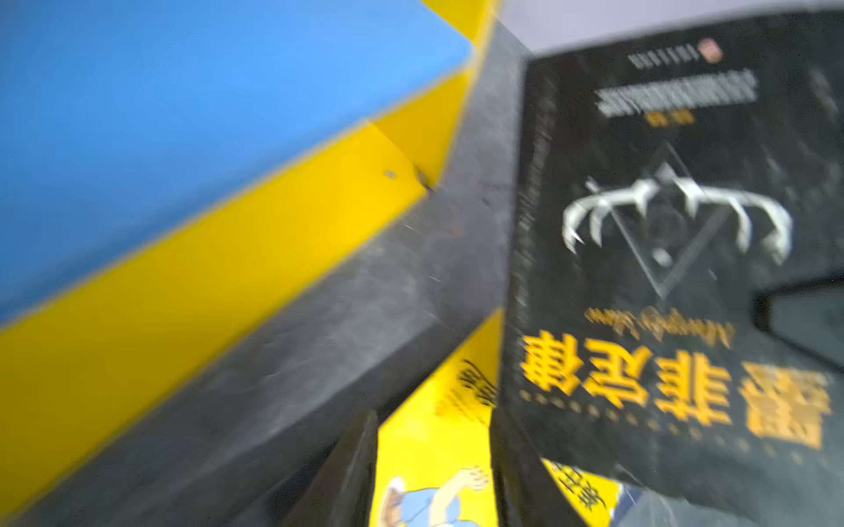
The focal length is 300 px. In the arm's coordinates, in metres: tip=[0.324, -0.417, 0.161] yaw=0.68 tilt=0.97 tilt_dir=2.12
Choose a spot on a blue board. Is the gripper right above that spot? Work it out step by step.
Blue board: pixel (159, 101)
Spot straight below the gripper: (394, 431)
Error right in the picture ≈ -0.118 m
Error up in the picture ≈ 0.120 m
Picture right, in the arm's axes = (cos(yaw), sin(yaw)) = (cos(0.68), sin(0.68)) = (0.778, 0.629)
Picture up, in the arm's axes = (-sin(yaw), cos(yaw)) = (-0.629, 0.778)
Move = error right × picture right + error up × picture up = -0.118 × (0.778, 0.629) + 0.120 × (-0.629, 0.778) = (-0.167, 0.019) m
Target = tip + move = (0.324, -0.417) + (-0.167, 0.019) = (0.157, -0.398) m
Distance to move = √((-0.167)² + 0.019²) = 0.168 m
Lined up (within 0.02 m)? 0.168 ≥ 0.02, so no
